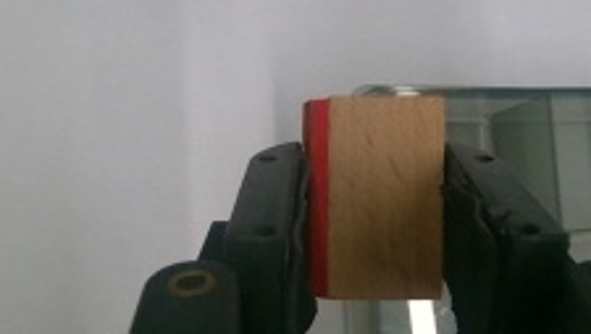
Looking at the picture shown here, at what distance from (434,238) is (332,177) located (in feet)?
0.06

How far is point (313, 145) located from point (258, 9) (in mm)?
133

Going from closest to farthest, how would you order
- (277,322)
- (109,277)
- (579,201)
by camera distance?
1. (277,322)
2. (109,277)
3. (579,201)

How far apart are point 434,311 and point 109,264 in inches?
4.51

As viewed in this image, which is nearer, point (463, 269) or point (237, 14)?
point (463, 269)

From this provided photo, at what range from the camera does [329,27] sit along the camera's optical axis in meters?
0.21

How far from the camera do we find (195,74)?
0.656 feet

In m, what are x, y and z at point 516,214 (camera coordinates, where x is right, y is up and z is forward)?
(0.028, -0.006, 0.071)

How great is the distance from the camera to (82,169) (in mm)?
190

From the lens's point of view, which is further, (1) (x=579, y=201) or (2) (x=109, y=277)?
(1) (x=579, y=201)

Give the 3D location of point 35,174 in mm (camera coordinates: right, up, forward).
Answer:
(-83, -2, 187)

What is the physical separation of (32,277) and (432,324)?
5.35 inches

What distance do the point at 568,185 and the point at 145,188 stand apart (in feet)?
0.53

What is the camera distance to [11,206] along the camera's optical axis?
184mm

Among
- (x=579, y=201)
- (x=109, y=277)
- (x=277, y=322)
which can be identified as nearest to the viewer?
(x=277, y=322)

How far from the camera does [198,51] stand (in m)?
0.20

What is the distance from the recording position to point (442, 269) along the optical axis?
3.40 inches

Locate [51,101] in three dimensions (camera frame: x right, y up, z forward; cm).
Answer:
(-8.0, 2.2, 19.0)

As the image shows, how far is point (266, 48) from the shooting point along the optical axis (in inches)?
8.12

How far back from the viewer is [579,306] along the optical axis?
6.1 cm

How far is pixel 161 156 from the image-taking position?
0.20m

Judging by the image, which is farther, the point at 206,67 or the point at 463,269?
the point at 206,67

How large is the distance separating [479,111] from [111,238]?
0.459ft
